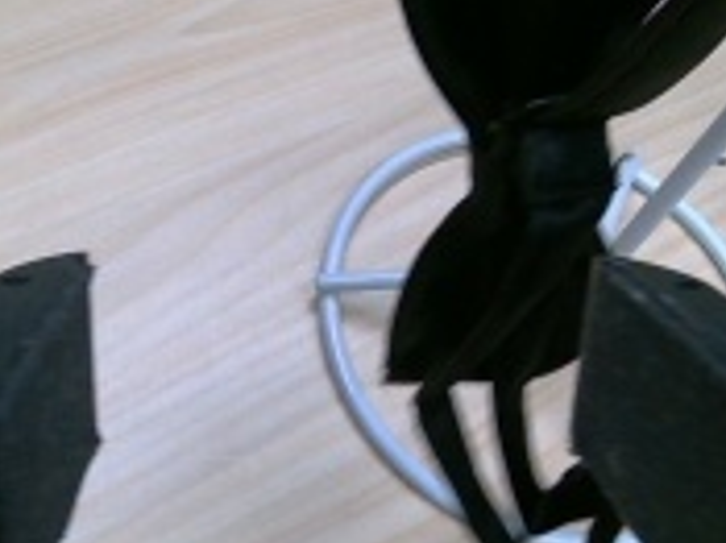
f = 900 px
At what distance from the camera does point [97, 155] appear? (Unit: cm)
26.6 centimeters
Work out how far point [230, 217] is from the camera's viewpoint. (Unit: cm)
26.5 centimeters
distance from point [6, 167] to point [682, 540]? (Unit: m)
0.223 meters
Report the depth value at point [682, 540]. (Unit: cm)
8.9 centimeters
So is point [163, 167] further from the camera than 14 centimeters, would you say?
yes
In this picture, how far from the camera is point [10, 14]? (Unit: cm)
28.6 centimeters
